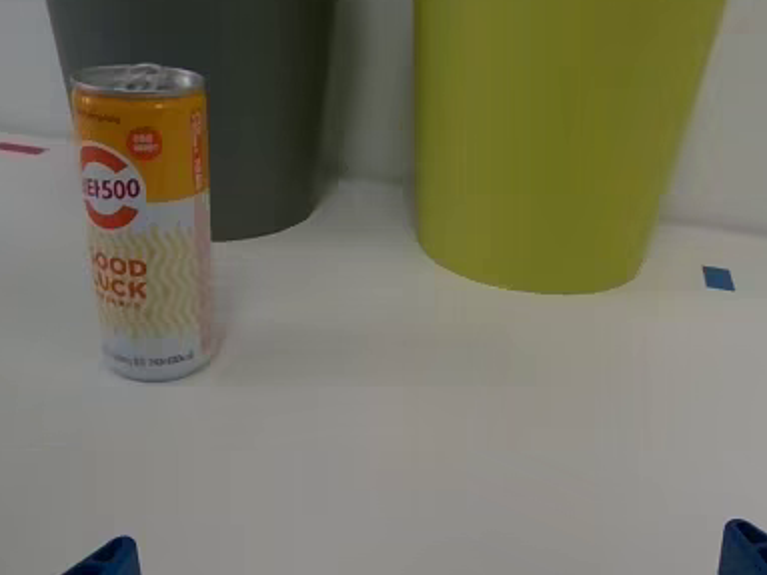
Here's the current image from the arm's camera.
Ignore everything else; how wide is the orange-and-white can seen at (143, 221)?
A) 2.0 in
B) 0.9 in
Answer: A
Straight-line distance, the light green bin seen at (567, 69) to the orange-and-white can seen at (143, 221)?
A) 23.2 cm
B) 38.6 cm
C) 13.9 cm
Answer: A
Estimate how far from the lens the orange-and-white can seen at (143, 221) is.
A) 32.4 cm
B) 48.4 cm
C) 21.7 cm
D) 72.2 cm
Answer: A
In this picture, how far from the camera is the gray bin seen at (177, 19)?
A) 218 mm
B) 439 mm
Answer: B
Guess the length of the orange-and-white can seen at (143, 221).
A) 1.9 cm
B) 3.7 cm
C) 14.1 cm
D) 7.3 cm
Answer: C
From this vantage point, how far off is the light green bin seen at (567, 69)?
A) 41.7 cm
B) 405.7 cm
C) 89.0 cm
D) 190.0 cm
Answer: A
